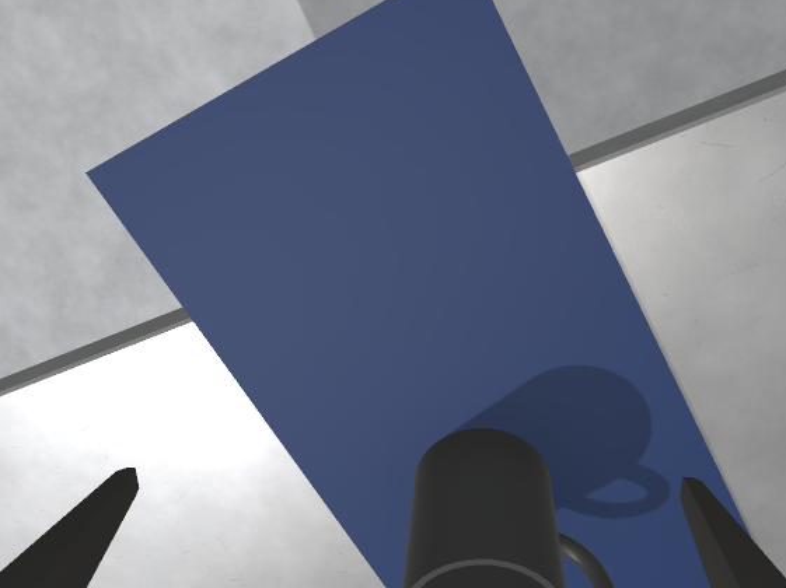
### Give the fingertip-relative position of the mug located at [488, 518], gripper frame. Tell me briefly.
Should be 0.023 metres to the right, 0.140 metres down and 0.148 metres forward.

### Please tell me the depth of pixel [383, 28] as seen from the camera. Tell me briefly.
Somewhere near 0.307 metres.

### Give me the range from the camera to pixel [461, 455]. Tell me briefly.
Looks like 0.361 metres.

### how much further does the gripper need to advance to be level with pixel [572, 528]
Tell me briefly.
Looks like 0.214 metres.

### How should I move — left/right, up/down — so the gripper aims at pixel [572, 528]? Tell me briefly.
Slide 0.073 metres to the right and 0.204 metres down.

### What's the horizontal offset of pixel [383, 28] from the tool tip in this view? Tell me briefly.
Looks like 0.025 metres to the left.

### Please report the up or down distance, in the wrist camera image, between the gripper's pointing line and pixel [383, 28]. Tell me briefly.
Nudge it 0.061 metres up.

